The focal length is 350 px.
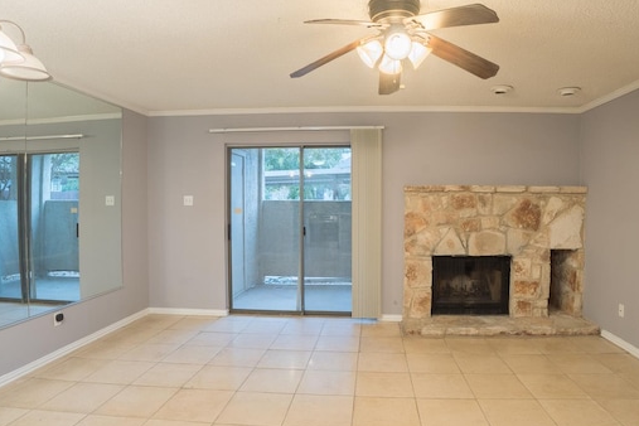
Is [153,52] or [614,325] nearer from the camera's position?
[153,52]

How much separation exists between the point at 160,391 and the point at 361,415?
1.50 m

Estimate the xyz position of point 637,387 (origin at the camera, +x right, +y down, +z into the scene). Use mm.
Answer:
(2389, 1311, 2492)

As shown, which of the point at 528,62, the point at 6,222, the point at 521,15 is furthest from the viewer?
the point at 6,222

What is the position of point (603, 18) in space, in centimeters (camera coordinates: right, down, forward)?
(166, -114, 192)

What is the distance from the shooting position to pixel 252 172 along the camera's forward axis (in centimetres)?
444

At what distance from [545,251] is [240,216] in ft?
11.6

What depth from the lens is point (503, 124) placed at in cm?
387

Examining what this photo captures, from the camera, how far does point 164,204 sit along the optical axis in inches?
177

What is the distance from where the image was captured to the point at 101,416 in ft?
8.15

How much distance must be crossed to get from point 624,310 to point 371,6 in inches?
138

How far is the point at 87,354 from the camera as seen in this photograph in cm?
345

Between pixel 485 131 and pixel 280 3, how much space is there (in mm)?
2885

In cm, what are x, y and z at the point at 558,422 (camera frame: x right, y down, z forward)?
(153, 134, 216)

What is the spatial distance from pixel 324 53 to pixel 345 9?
616mm

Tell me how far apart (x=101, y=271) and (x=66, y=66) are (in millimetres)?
2005

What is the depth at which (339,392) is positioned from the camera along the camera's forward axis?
2.64 metres

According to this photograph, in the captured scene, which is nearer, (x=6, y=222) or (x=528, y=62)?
(x=528, y=62)

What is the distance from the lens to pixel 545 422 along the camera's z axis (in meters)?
2.17

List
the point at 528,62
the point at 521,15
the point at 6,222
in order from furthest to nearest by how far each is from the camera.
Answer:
1. the point at 6,222
2. the point at 528,62
3. the point at 521,15

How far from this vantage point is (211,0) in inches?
76.6

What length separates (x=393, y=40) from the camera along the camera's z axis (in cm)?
163

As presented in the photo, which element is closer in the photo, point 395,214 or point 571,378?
point 571,378
